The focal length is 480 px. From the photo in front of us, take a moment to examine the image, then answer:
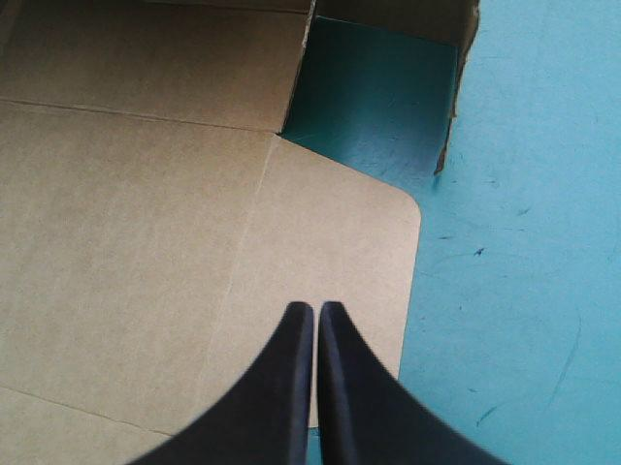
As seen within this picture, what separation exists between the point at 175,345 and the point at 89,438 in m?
0.060

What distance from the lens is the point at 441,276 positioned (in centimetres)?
25.0

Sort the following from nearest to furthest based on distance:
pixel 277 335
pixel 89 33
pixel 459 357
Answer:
pixel 277 335 → pixel 459 357 → pixel 89 33

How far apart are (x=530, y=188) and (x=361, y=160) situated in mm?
93

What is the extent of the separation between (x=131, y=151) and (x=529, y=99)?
0.246 m

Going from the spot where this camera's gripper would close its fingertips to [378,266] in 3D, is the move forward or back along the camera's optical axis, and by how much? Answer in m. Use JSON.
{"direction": "forward", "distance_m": 0.134}

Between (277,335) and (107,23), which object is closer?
(277,335)

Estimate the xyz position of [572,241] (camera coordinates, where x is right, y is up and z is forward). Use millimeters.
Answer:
(135, -16, 247)

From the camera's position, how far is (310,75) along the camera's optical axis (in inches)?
12.30

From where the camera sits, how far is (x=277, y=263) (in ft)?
0.870

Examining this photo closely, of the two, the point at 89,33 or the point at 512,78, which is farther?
the point at 89,33

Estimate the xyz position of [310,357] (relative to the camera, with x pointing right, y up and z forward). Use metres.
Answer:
(0.000, -0.029, 0.095)

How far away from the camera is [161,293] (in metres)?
0.268

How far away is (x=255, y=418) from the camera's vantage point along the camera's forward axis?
71mm

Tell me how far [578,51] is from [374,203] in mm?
156

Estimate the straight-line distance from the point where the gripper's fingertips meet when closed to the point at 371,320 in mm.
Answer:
129

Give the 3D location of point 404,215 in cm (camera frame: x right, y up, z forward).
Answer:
(5.3, -0.3, 26.5)

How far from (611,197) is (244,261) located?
199 mm

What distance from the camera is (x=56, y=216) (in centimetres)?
29.7

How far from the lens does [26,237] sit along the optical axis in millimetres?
294

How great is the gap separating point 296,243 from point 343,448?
20.6 cm

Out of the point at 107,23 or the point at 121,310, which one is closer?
the point at 121,310

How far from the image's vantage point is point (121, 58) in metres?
0.339

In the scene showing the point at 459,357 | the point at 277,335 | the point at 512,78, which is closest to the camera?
the point at 277,335

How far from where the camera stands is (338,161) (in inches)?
11.23

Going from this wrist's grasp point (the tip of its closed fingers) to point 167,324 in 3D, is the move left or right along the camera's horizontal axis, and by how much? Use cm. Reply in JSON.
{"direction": "left", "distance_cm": 7.8}

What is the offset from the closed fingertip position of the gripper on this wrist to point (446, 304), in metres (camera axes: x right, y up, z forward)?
(0.069, -0.016, 0.121)
